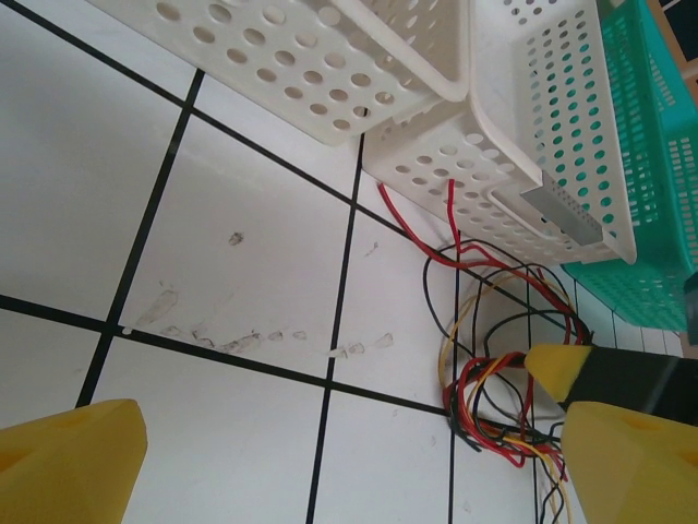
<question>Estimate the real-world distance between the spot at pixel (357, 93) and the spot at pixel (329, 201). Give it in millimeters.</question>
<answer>roughly 61 mm</answer>
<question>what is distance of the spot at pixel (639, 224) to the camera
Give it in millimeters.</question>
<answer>352 mm.</answer>
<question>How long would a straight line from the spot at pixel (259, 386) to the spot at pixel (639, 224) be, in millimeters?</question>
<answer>My estimate is 337 mm.</answer>
